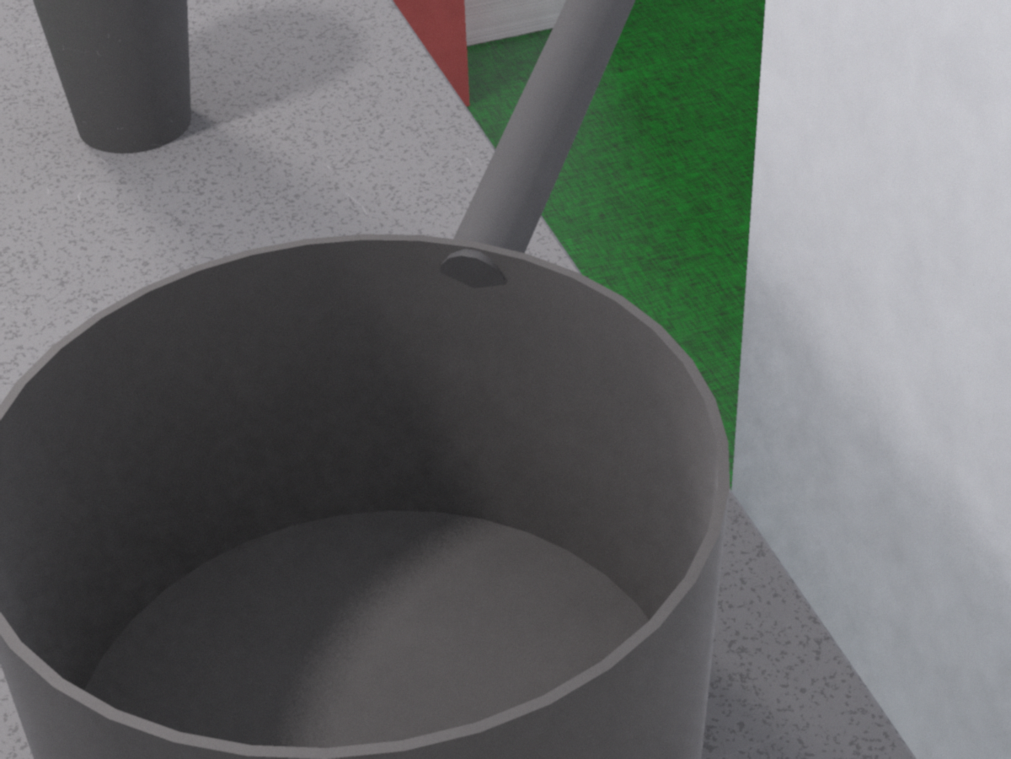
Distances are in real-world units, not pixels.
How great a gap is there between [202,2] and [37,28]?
0.082 m

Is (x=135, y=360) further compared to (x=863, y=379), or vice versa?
(x=863, y=379)

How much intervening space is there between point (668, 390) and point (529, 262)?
60 mm

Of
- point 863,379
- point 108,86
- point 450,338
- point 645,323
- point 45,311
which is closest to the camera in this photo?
point 645,323

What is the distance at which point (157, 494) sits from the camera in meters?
0.575

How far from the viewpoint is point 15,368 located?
0.693 meters

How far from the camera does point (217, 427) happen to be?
57.9 centimetres

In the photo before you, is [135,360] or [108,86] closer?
[135,360]

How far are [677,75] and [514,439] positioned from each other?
1.905m

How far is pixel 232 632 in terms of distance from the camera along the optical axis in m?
0.581

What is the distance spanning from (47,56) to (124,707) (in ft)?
1.379

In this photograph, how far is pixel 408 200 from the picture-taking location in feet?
2.536

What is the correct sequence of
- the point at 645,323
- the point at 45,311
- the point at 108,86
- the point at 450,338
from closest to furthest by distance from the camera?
the point at 645,323 < the point at 450,338 < the point at 45,311 < the point at 108,86

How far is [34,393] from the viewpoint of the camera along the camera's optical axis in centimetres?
51.0

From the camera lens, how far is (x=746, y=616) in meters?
0.585

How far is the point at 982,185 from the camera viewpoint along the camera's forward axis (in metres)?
0.960

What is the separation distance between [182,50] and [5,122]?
9.9cm

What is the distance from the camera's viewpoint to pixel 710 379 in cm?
194.6

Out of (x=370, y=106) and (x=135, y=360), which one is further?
(x=370, y=106)

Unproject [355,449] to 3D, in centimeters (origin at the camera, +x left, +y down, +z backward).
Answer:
(5.0, 2.3, -60.3)

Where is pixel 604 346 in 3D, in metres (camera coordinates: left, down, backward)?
(-0.029, -0.010, -0.539)

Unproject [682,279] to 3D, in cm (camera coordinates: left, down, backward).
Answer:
(-20.3, -11.4, -208.3)

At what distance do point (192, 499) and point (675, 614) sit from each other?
0.209 metres
